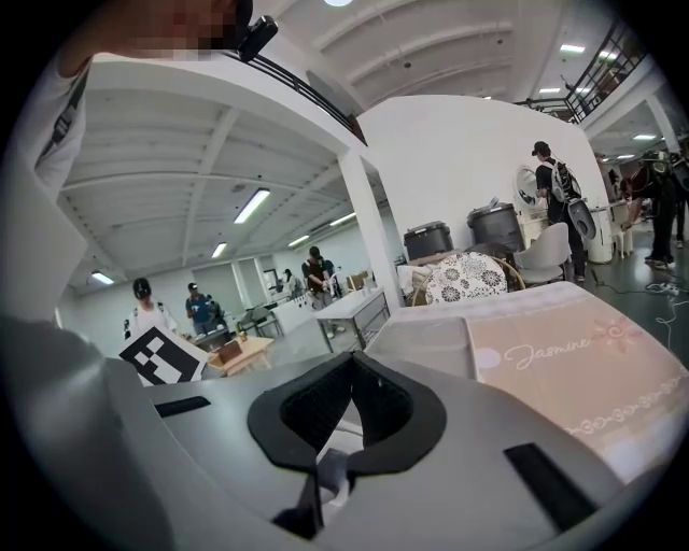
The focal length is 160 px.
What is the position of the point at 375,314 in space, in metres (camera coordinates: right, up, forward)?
(0.260, -0.415, 1.593)

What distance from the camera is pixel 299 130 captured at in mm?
1276

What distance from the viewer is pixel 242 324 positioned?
3119 millimetres

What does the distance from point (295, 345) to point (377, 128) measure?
4.276 m

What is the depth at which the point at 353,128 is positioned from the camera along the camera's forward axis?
8.761ft

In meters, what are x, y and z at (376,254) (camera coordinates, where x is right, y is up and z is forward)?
(0.335, 0.236, 1.993)

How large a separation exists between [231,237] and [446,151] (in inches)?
195.94

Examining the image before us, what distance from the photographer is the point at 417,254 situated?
1.899 meters

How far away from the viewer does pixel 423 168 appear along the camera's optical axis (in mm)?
2167

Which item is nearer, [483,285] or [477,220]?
[483,285]

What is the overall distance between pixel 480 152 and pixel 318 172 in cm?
264.8

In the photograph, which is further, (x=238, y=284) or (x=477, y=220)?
(x=238, y=284)

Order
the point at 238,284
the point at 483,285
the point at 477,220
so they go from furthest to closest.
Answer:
the point at 238,284 → the point at 477,220 → the point at 483,285

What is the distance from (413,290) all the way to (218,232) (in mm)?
4199

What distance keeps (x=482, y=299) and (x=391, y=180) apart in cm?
265.5

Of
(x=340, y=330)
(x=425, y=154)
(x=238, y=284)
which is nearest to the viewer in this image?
(x=425, y=154)

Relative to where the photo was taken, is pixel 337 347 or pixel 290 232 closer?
pixel 337 347

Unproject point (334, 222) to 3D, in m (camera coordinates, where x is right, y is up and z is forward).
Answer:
(-0.457, 1.564, 4.810)

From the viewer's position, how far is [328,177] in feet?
8.534

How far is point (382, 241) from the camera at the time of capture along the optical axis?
1947mm

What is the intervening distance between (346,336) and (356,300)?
1.538 metres

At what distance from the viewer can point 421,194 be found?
2285mm

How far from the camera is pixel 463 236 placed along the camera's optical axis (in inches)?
81.85
